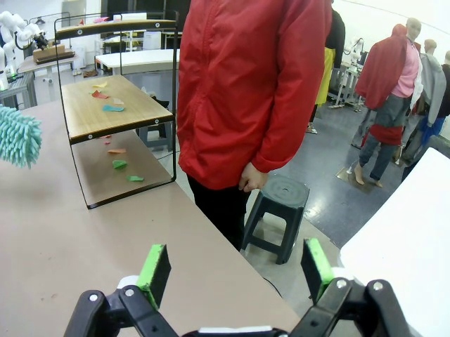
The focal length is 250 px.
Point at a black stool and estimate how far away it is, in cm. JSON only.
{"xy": [278, 210], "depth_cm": 126.4}
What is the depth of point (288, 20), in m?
0.460
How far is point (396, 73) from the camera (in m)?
1.628
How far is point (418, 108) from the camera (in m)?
2.208
